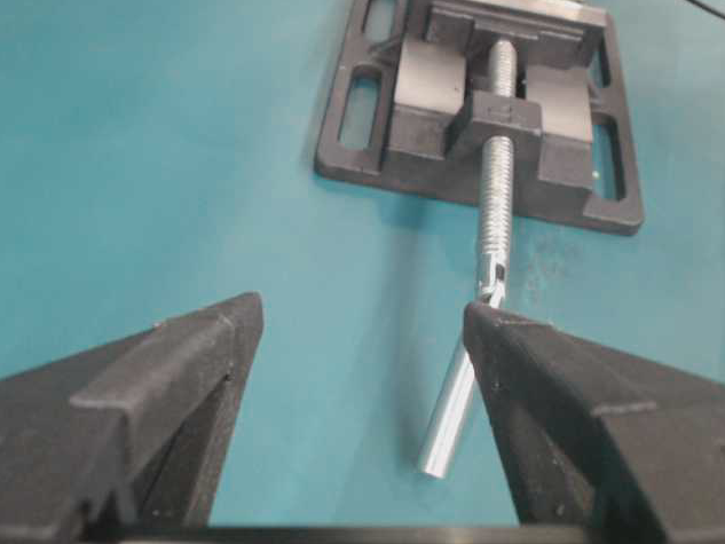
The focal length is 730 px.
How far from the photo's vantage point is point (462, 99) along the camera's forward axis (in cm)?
36.6

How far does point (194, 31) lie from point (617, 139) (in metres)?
0.243

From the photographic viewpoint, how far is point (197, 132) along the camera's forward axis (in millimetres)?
366

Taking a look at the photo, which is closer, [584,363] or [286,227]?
[584,363]

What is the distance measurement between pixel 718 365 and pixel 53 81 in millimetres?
352

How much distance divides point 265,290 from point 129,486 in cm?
22.9

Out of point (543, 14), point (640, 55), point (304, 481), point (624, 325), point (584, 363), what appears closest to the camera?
point (584, 363)

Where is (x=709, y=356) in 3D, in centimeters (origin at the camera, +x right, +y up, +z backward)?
(15.7, -3.8, -33.2)

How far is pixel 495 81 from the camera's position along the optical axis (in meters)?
0.363

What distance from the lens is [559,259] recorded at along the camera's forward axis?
1.155 ft

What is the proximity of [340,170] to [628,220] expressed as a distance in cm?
14.3

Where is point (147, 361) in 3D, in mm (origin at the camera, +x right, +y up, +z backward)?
(-32, -13, -109)

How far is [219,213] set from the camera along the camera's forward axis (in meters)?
0.338

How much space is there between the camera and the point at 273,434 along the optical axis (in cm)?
28.1

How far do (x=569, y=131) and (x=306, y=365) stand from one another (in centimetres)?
17.8

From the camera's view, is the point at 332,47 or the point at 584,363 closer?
the point at 584,363

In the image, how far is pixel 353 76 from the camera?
40.2 centimetres

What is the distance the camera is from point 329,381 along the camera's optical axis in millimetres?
297

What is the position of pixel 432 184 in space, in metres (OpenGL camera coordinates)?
(0.034, 0.042, -0.354)

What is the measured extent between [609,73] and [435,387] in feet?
0.785

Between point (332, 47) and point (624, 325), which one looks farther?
point (332, 47)

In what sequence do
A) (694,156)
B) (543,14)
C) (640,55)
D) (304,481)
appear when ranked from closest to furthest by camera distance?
(304,481)
(543,14)
(694,156)
(640,55)

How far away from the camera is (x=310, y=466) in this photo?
10.85 inches
